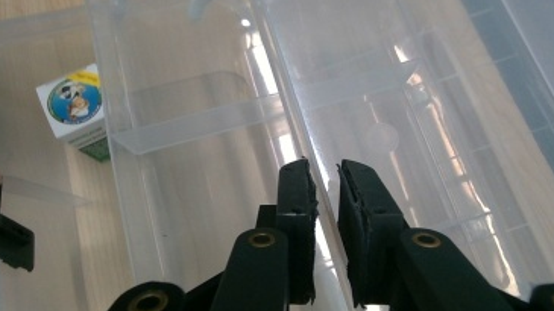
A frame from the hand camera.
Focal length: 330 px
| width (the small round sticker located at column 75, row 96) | 0.04 metres |
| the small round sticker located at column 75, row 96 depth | 0.23 metres |
